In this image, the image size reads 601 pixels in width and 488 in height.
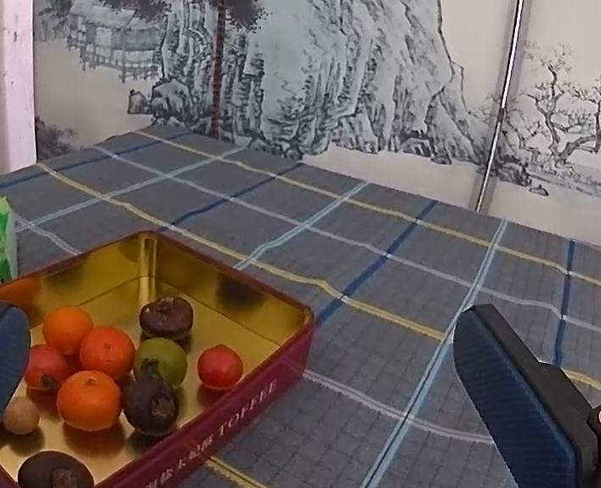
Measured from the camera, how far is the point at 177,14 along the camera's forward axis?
2.860 feet

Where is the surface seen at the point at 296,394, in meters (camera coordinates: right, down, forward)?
(-0.001, 0.109, 0.368)

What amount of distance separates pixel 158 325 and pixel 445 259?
339mm

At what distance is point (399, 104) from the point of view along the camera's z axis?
2.690ft

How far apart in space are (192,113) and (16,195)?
460mm

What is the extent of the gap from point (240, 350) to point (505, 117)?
1.950 ft

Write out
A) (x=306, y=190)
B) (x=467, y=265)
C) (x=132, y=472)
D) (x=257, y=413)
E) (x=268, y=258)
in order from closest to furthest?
(x=132, y=472) → (x=257, y=413) → (x=268, y=258) → (x=467, y=265) → (x=306, y=190)

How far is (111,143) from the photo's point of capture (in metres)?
0.765

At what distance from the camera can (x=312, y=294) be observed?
482 millimetres

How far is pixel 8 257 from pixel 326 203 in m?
0.402

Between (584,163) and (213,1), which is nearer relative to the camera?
(584,163)

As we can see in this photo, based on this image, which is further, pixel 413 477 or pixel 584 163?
pixel 584 163

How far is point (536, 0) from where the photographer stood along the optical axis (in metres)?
0.676

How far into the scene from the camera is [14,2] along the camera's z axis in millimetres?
977

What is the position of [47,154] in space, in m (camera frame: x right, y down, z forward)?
(-0.605, -0.202, 1.135)

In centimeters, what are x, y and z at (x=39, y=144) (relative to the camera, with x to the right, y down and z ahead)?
(-62.7, -22.5, 113.2)

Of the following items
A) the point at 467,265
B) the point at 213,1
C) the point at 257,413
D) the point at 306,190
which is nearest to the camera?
the point at 257,413

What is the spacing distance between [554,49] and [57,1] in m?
0.976

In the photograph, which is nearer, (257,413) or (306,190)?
(257,413)

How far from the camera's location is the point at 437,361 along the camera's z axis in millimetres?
419

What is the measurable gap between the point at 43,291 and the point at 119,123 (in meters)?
0.737

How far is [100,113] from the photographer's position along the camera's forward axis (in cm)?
102.6

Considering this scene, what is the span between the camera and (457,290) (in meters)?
0.524
